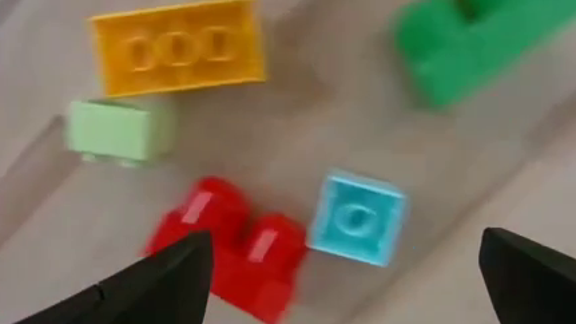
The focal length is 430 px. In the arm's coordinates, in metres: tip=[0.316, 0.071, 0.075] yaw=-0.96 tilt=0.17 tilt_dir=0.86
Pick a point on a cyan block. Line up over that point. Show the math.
Cyan block: at (361, 216)
Going straight down, the gripper lands at: (342, 185)
Error right in the image ≈ 0.008 m
Error up in the image ≈ -0.013 m
Image right, in the arm's axes = (cos(yaw), sin(yaw)) = (cos(-0.96), sin(-0.96)) = (0.574, -0.819)
Image up, in the arm's axes = (-sin(yaw), cos(yaw)) = (0.819, 0.574)
Move = error right * image right + error up * image up = 0.008 * (0.574, -0.819) + (-0.013) * (0.819, 0.574) = (-0.006, -0.014) m
New position = tip + move = (0.316, 0.071) + (-0.006, -0.014) = (0.310, 0.057) m
Length of the move = sqrt((-0.006)^2 + (-0.014)^2) = 0.015 m
Lined up to begin with (within 0.02 m)? 0.015 < 0.02, so yes
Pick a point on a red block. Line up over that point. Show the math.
Red block: at (234, 259)
Going straight down, the gripper lands at: (342, 185)
Error right in the image ≈ -0.043 m
Error up in the image ≈ -0.028 m
Image right, in the arm's axes = (cos(yaw), sin(yaw)) = (cos(-0.96), sin(-0.96)) = (0.574, -0.819)
Image up, in the arm's axes = (-sin(yaw), cos(yaw)) = (0.819, 0.574)
Move = error right * image right + error up * image up = -0.043 * (0.574, -0.819) + (-0.028) * (0.819, 0.574) = (-0.048, 0.019) m
New position = tip + move = (0.316, 0.071) + (-0.048, 0.019) = (0.268, 0.090) m
Length of the move = sqrt((-0.048)^2 + 0.019^2) = 0.052 m
Lined up to begin with (within 0.02 m)? 0.052 >= 0.02, so no
